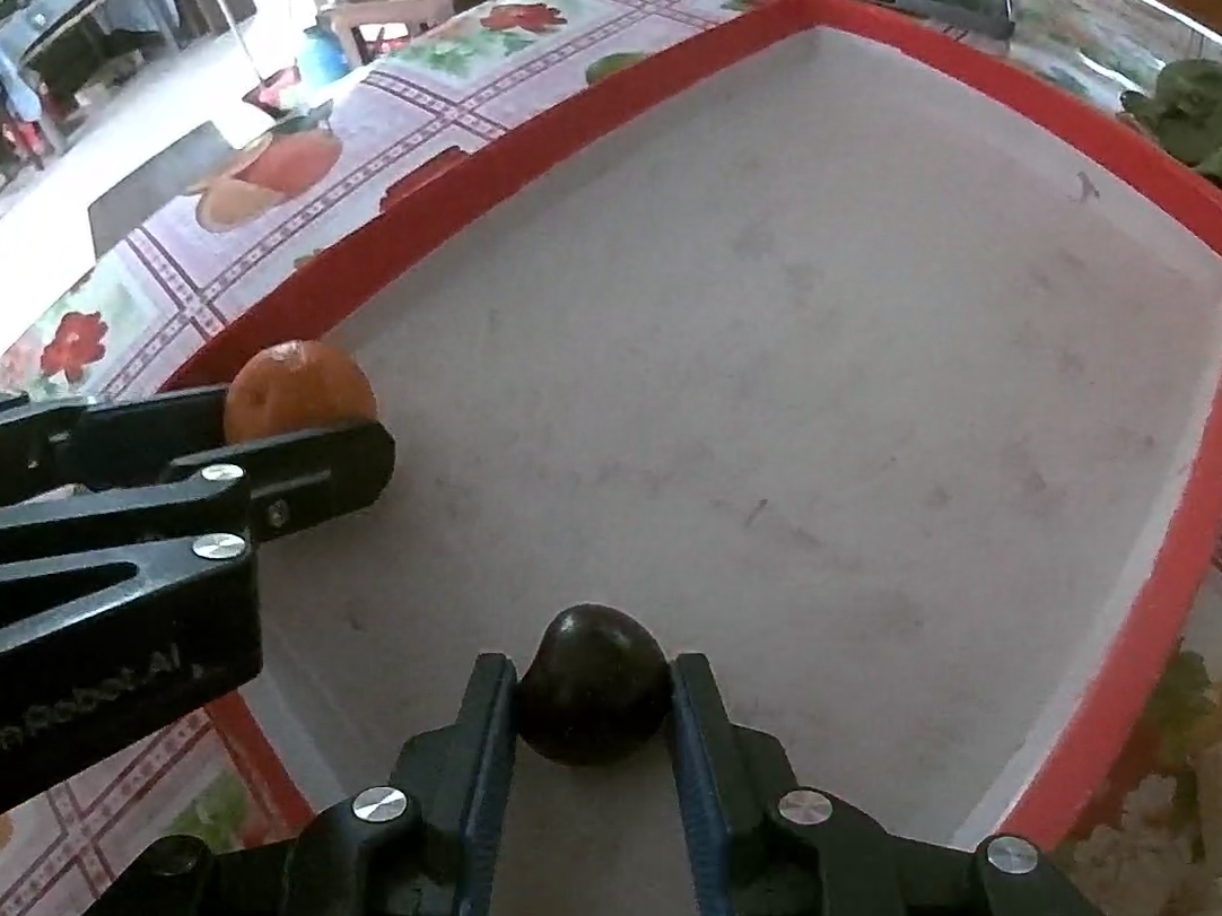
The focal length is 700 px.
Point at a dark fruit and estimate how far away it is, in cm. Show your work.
Pixel: (592, 700)
Edge pixels: (558, 763), (634, 619)
Span in the image = √((634 − 558)² + (763 − 619)²) = 163 px
Actual span ≈ 2.8 cm
Depth = focal length × actual span / span in the image = 700 × 2.8 / 163 = 12.0 cm
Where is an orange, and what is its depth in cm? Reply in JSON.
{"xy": [298, 390], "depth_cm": 13.6}
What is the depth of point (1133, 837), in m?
0.098
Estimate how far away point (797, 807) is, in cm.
7.6
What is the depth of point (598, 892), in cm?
11.4
